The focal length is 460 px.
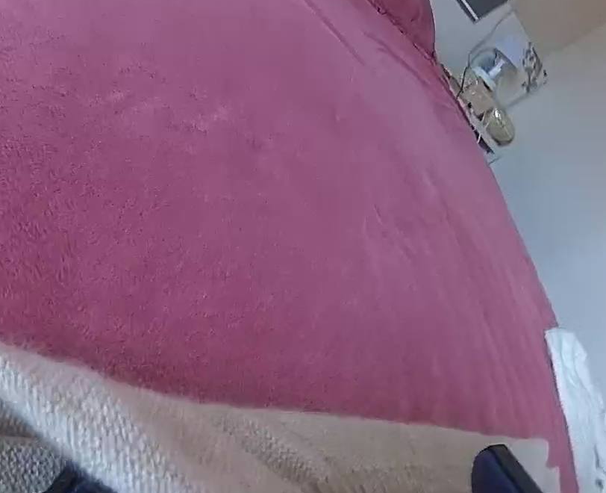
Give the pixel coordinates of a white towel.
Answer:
(595, 441)

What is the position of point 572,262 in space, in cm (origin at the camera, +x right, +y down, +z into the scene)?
(104.7, 3.3, 157.4)

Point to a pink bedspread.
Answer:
[80, 90]

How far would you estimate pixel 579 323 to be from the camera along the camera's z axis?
1.493 meters

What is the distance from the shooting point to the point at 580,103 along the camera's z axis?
1681 mm

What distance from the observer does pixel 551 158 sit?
173.3 cm

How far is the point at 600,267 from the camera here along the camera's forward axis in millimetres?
1494

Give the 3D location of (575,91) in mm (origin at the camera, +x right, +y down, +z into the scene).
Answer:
(1202, -728, 1708)

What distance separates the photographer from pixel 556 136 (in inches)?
68.44

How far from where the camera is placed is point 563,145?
171.0 centimetres

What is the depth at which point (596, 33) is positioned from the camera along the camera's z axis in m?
1.666

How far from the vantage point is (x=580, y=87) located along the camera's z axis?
1.692 metres
